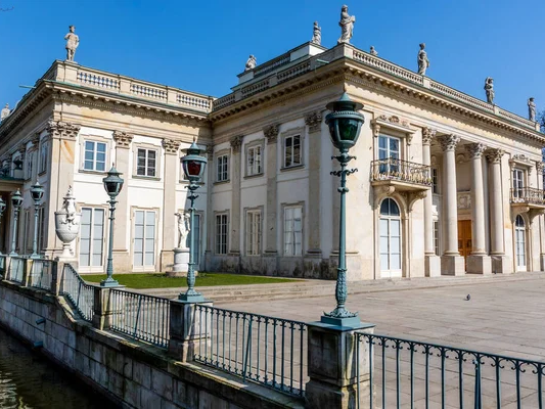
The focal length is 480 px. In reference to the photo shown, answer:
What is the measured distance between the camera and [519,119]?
30577mm

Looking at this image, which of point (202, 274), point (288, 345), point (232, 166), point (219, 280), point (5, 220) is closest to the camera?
point (288, 345)

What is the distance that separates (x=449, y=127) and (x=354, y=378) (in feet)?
73.8

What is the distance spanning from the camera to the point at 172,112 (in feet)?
82.9

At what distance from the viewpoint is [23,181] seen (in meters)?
27.0

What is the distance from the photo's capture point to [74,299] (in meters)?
11.7

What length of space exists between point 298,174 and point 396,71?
21.7 feet

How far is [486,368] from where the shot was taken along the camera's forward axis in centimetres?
673

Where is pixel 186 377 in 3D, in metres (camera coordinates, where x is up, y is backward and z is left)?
(-2.43, -6.67, 1.20)

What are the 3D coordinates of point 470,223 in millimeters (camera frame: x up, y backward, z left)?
(-1147, -29040, -12033)

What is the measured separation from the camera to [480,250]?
26.1m

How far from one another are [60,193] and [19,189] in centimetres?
736

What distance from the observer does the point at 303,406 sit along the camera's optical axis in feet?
16.5

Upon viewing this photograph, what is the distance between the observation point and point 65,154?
72.6 ft

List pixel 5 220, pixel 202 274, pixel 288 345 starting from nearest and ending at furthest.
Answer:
pixel 288 345 < pixel 202 274 < pixel 5 220

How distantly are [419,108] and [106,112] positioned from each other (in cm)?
1532

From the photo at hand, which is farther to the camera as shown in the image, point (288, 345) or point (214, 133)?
point (214, 133)

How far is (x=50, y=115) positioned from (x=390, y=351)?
20234mm

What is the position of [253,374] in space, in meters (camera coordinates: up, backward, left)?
(-2.18, -6.11, 0.25)

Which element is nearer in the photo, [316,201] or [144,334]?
[144,334]

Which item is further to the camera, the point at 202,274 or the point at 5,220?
the point at 5,220

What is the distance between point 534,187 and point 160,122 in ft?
78.9

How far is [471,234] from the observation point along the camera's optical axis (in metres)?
27.7
